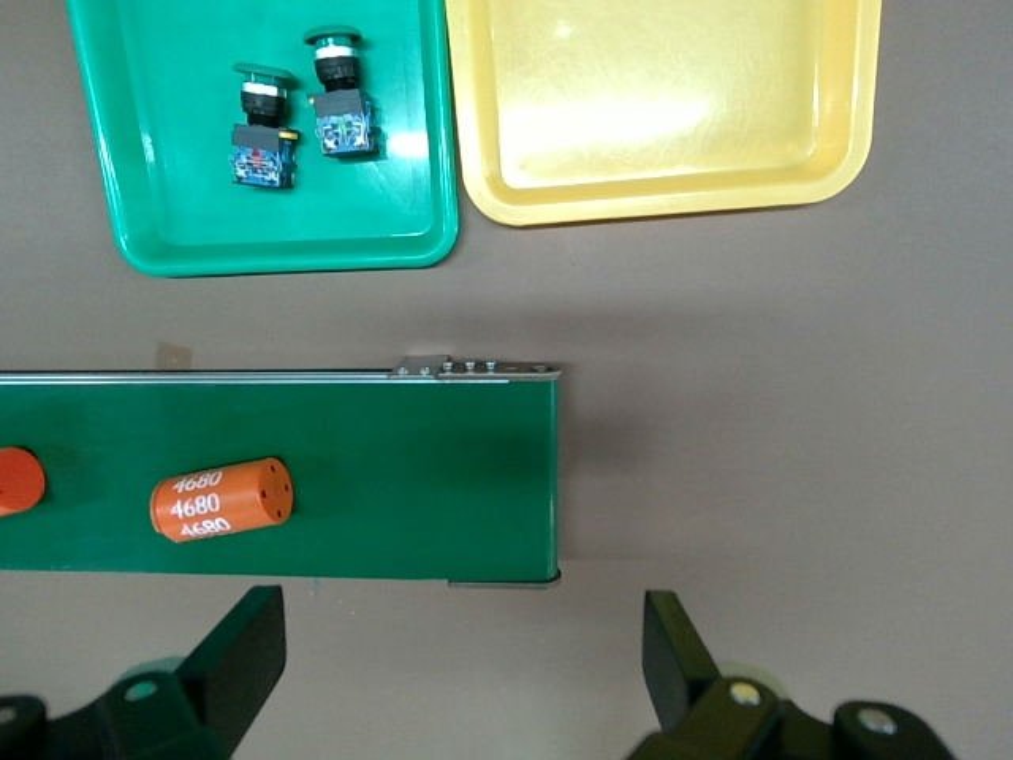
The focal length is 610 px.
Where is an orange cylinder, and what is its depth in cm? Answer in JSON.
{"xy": [238, 497], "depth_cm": 40.1}
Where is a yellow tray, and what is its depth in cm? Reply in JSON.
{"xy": [603, 110], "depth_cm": 41.9}
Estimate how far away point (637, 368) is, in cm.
46.5
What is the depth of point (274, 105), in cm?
40.9
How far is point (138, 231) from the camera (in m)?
0.448
